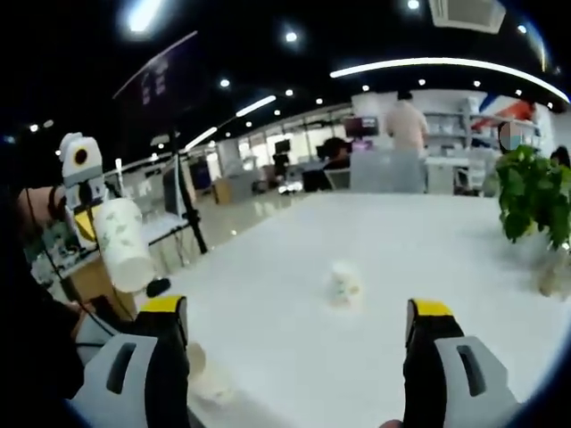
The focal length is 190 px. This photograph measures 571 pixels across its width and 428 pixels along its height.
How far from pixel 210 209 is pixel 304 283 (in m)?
5.404

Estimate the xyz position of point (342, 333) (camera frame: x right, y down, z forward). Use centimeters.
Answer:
(8.2, 20.3, 27.7)

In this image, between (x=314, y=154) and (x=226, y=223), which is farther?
(x=314, y=154)

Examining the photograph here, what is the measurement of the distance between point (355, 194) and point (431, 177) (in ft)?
6.402

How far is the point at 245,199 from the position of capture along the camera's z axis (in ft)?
17.994

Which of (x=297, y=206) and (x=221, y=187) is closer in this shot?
(x=297, y=206)

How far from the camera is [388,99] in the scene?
379.2cm

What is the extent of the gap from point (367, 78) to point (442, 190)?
3.328m

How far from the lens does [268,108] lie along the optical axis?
17.114 feet

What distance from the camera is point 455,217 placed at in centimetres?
56.3

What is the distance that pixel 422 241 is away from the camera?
485 millimetres

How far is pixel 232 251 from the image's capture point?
679mm

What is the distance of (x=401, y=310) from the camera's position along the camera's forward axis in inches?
11.24

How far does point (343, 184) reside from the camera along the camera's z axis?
2.002 metres

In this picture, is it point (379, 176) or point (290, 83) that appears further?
point (290, 83)

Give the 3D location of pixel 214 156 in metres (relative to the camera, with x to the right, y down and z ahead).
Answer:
(-2.545, -1.925, 5.399)

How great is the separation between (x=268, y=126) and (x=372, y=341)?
612.2 cm

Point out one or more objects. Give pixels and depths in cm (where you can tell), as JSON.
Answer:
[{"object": "small blurred cup", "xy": [346, 282], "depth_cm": 31.6}, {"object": "potted plant", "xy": [531, 196]}]
